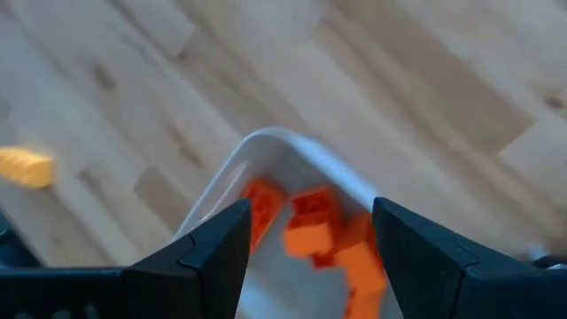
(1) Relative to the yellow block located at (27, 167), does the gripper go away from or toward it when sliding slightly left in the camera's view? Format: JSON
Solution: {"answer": "toward"}
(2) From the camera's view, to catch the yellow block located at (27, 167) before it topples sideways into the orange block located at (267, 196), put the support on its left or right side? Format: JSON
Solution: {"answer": "right"}
